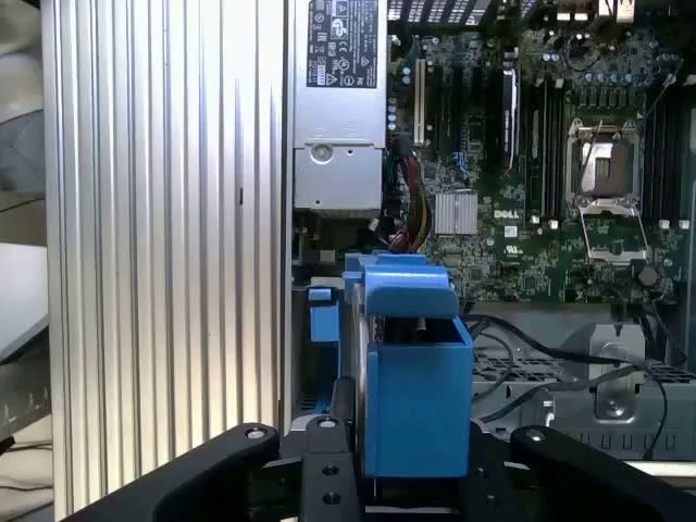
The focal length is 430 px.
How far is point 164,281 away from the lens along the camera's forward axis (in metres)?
0.473

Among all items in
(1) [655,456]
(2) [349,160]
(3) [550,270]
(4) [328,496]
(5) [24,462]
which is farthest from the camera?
(5) [24,462]

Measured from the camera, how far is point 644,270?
17.80 inches

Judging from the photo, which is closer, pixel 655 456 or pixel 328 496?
pixel 328 496

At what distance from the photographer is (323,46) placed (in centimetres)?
30.5

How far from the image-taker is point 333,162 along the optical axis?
0.308 meters

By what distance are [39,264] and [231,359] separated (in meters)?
0.309

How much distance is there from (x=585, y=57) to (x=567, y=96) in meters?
0.044

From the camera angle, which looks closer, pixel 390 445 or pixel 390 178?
pixel 390 445

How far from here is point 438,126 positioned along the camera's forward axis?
1.468ft

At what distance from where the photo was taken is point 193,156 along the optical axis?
0.470 metres

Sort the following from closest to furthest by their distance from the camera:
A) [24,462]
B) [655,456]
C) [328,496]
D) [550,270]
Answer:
[328,496] < [655,456] < [550,270] < [24,462]

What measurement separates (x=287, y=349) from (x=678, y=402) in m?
0.351

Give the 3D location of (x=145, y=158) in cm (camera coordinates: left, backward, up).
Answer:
(22.1, -46.9, 11.9)

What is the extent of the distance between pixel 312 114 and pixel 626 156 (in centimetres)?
35.0

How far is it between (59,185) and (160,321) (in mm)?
188

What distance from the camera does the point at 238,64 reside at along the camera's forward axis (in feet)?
1.535

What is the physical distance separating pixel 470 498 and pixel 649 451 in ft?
1.320

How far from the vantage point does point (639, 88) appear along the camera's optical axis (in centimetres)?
44.6

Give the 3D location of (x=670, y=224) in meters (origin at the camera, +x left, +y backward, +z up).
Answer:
(-0.338, -0.446, 0.044)

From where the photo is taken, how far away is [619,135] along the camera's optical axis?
0.447 metres

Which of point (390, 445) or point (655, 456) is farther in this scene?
point (655, 456)

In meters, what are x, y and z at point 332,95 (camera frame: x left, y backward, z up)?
(0.011, -0.306, 0.122)
